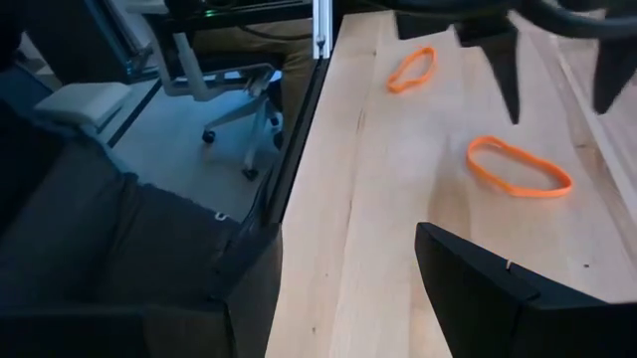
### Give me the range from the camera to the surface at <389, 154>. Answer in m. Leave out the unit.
0.27

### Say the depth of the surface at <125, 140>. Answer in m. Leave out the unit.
1.78

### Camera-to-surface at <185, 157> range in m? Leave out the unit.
1.59

